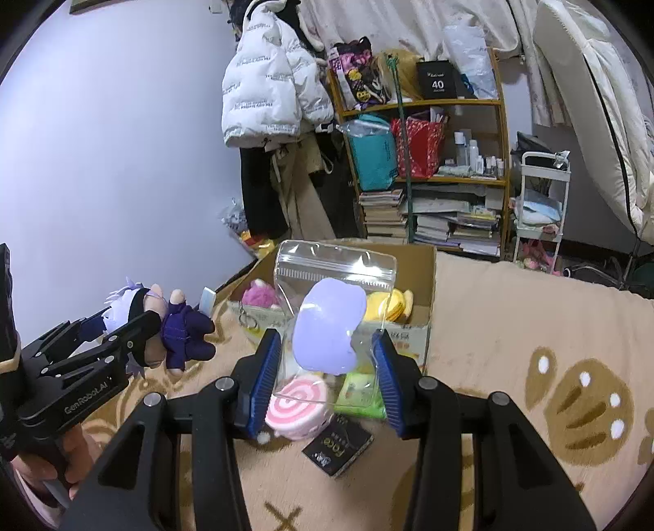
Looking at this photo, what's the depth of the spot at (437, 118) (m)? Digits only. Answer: 0.790
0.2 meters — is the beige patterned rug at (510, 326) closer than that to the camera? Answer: No.
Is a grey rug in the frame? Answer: No.
